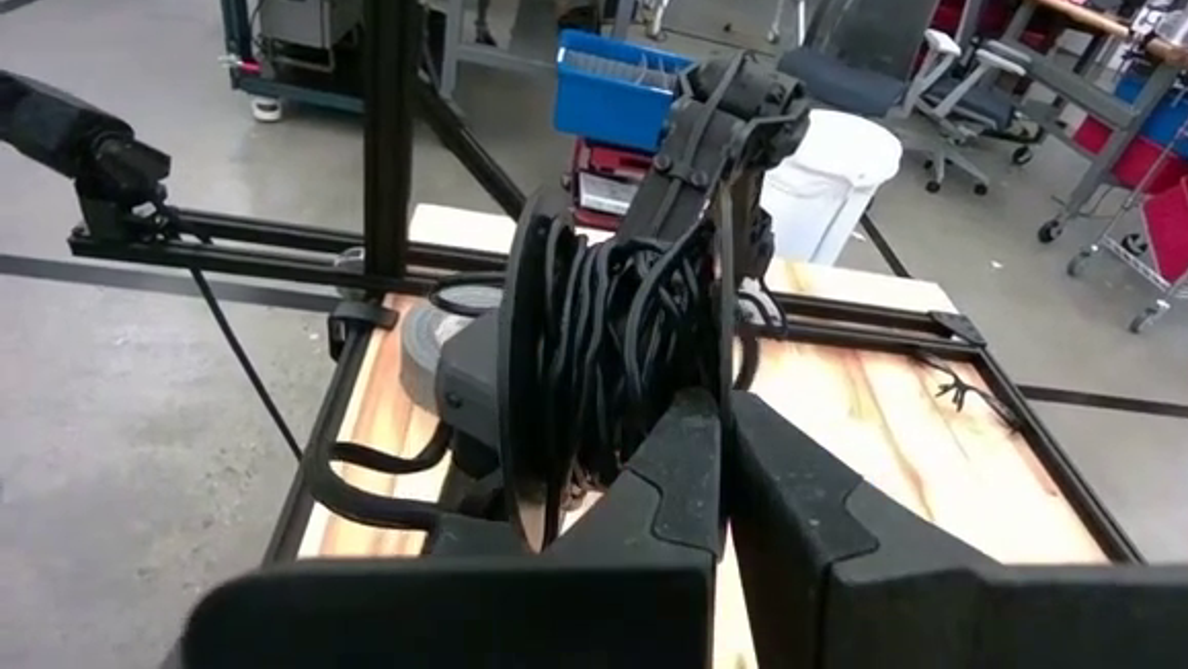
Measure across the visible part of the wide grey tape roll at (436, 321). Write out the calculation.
Real span ~ 8.3 cm
Edges: (409, 395), (438, 310)
Span in the image = sqrt((438 - 409)**2 + (395 - 310)**2) = 90 px
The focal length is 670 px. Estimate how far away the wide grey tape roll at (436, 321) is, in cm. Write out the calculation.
Depth = focal length * real span / span in the image = 670 * 8.3 / 90 = 61.8 cm
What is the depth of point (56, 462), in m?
1.245
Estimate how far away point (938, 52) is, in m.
2.821
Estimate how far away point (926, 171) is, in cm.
376.9
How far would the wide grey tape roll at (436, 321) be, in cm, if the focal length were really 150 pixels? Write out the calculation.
Depth = focal length * real span / span in the image = 150 * 8.3 / 90 = 13.8 cm
